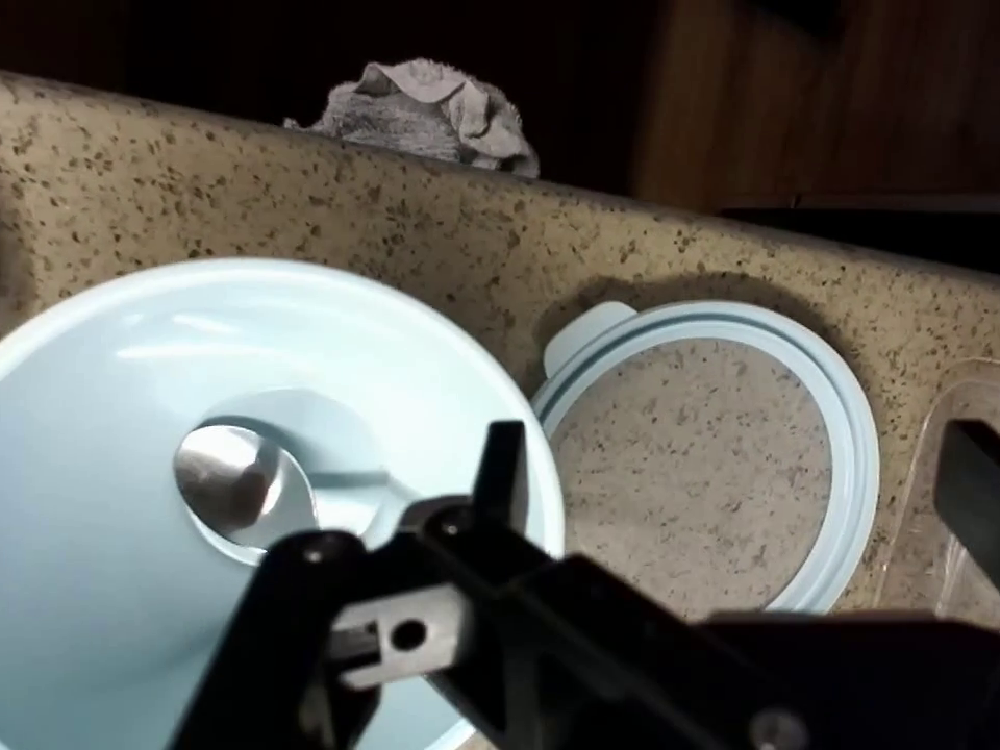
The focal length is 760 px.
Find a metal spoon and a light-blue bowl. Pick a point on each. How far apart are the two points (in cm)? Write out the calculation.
Metal spoon: pixel (245, 488), depth ≈ 28.1 cm
Light-blue bowl: pixel (83, 590), depth ≈ 25.8 cm
Offset across the image ≈ 5.3 cm
Depth offset = 28.1 − 25.8 = 2.3 cm
Straight-line distance = √(offset across the image² + depth offset²) = √(5.3² + 2.3²) = 5.8 cm
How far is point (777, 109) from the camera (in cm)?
118.4
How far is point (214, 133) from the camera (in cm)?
27.2
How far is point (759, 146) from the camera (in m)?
1.19
